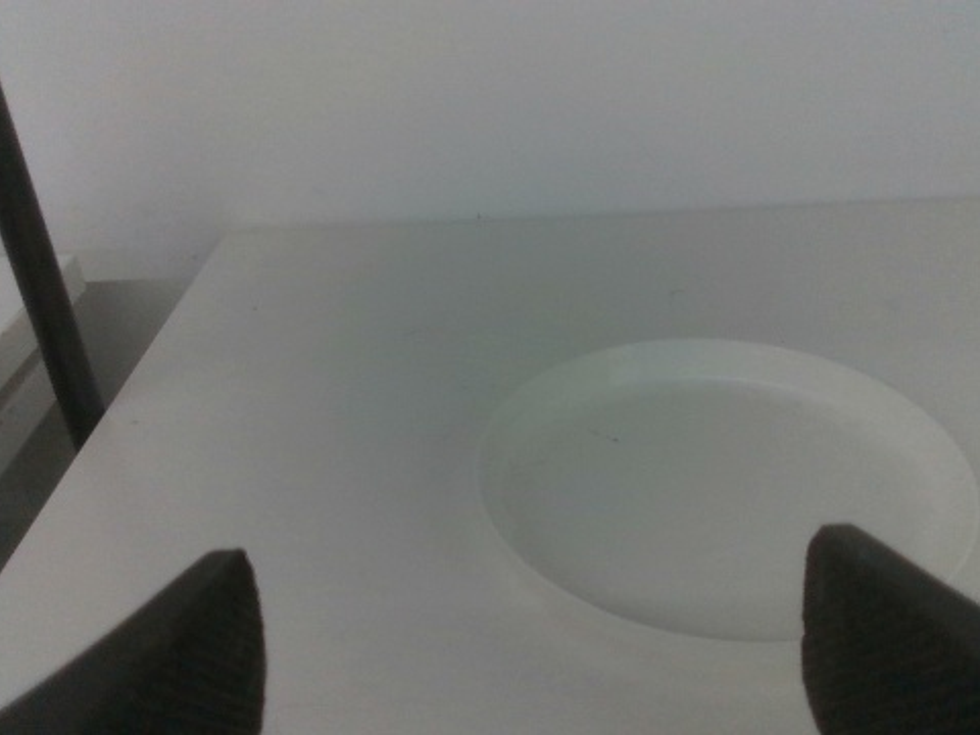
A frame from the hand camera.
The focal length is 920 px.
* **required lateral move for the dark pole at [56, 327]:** left
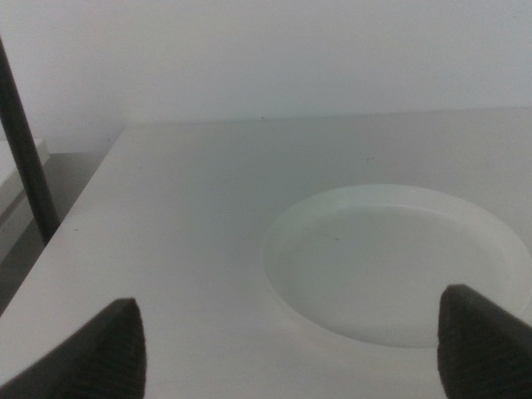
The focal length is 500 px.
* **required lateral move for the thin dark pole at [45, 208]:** left
